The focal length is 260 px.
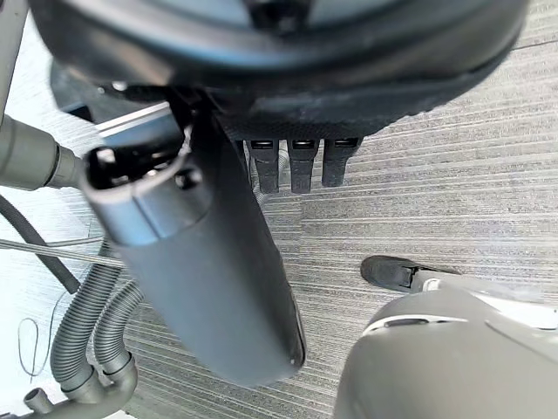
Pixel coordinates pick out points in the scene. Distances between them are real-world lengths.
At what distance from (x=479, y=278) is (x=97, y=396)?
2.369ft

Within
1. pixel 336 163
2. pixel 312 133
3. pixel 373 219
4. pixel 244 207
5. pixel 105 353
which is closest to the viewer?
pixel 244 207

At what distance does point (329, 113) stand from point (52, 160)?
392 millimetres

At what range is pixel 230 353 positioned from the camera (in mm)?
69

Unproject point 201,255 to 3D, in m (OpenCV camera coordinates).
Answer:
(-0.017, 0.009, 0.055)

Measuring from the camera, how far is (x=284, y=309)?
0.08 m

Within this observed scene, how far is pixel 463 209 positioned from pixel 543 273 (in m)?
0.18

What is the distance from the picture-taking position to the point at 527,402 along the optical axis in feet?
0.23

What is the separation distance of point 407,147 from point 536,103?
0.25m

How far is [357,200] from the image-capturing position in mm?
661

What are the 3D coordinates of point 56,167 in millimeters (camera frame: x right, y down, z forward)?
(-282, -58, 326)

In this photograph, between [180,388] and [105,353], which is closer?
[105,353]

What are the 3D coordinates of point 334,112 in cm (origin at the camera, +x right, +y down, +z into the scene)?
(1.2, -2.3, 6.0)

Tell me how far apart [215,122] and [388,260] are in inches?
23.12

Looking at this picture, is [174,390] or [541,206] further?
[174,390]

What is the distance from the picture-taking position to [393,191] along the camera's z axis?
2.050ft

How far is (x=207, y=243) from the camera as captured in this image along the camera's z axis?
5.5 centimetres

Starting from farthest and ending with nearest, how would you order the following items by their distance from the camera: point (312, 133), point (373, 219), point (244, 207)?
1. point (373, 219)
2. point (312, 133)
3. point (244, 207)

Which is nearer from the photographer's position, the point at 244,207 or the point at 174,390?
the point at 244,207

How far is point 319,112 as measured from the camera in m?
0.06

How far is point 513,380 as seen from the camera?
7.4 cm

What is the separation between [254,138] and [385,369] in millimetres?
87

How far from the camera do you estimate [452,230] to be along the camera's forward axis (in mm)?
561
